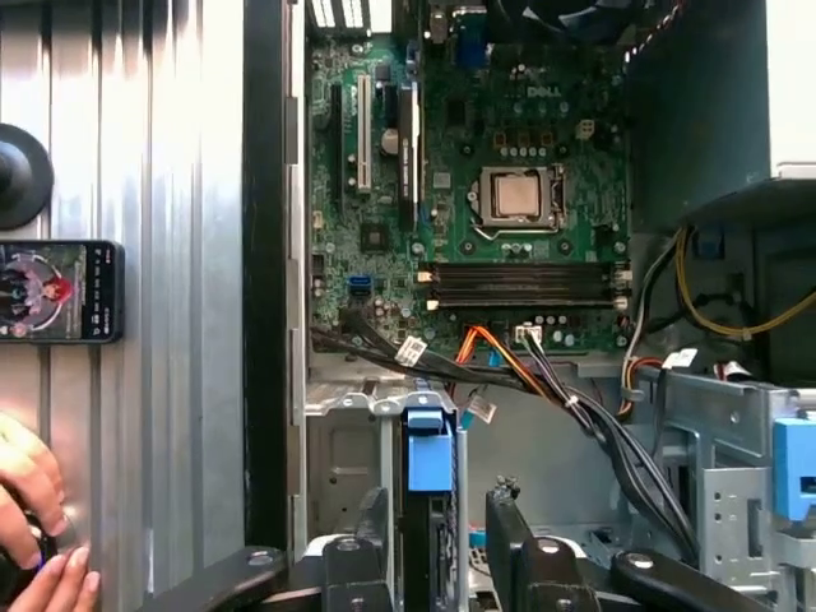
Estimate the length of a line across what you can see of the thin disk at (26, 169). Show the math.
Actual span ~ 7.2 cm
Edges: (26, 131), (26, 223)
Span in the image = 223 - 131 = 92 px
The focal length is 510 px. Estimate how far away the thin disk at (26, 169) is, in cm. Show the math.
Depth = focal length * actual span / span in the image = 510 * 7.2 / 92 = 39.9 cm
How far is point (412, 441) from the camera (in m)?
0.241
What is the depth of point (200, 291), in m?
0.395
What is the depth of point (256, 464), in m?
0.222
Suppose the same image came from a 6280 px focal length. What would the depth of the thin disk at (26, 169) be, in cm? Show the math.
Depth = focal length * actual span / span in the image = 6280 * 7.2 / 92 = 491.5 cm
